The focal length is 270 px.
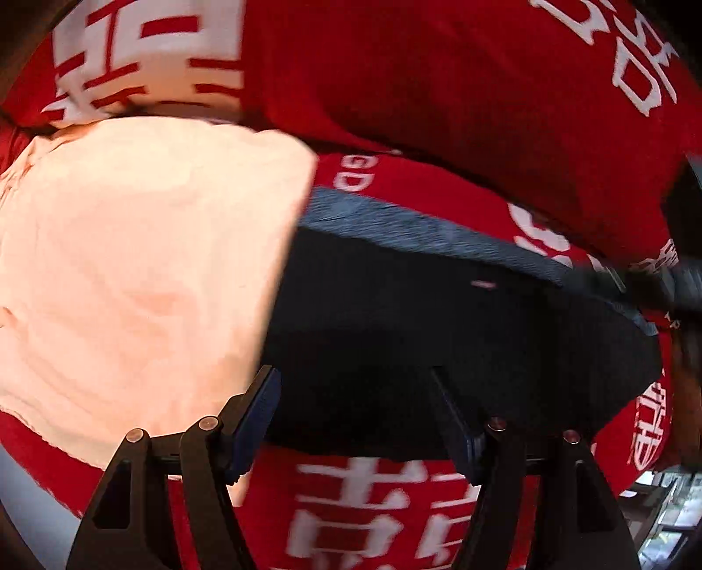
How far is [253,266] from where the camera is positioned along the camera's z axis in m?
0.184

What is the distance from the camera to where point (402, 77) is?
0.165 metres

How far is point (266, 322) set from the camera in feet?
0.577

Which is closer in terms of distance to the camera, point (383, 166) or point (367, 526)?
point (367, 526)

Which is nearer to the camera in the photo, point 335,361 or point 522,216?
point 335,361

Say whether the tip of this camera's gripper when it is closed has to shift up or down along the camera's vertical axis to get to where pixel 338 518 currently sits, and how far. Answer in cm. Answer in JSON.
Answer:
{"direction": "down", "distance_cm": 11.1}

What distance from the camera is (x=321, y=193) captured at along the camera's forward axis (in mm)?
206

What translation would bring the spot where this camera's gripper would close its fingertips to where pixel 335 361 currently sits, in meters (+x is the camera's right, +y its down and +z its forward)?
(-0.011, 0.005, 0.038)

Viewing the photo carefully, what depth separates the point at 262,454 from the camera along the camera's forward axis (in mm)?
146

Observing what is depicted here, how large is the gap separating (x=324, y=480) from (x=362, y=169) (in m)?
0.259

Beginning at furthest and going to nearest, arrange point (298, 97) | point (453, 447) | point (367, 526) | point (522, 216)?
point (522, 216) → point (298, 97) → point (367, 526) → point (453, 447)

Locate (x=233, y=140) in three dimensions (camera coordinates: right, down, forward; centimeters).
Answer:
(-11.5, -15.2, 21.1)

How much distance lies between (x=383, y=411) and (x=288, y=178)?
7.84 inches

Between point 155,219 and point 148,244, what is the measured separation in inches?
0.92

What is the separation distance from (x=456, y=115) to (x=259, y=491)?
0.328 meters

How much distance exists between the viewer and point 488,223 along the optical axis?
249 millimetres

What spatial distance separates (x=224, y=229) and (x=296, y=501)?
20.0cm

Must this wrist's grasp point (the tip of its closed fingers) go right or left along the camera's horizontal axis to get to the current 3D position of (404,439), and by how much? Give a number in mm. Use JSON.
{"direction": "right", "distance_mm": 34}

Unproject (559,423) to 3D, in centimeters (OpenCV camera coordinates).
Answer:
(18.4, 11.1, 17.2)

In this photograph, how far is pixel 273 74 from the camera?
0.564 ft

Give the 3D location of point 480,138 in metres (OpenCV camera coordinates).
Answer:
(0.119, -0.150, 0.203)

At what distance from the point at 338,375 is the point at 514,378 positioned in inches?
5.10

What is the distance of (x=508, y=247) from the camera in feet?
0.641

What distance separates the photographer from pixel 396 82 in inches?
6.69

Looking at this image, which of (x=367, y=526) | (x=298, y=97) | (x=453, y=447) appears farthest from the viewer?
(x=298, y=97)

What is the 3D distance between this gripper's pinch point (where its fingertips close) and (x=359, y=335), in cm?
4.5

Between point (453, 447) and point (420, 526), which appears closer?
point (453, 447)
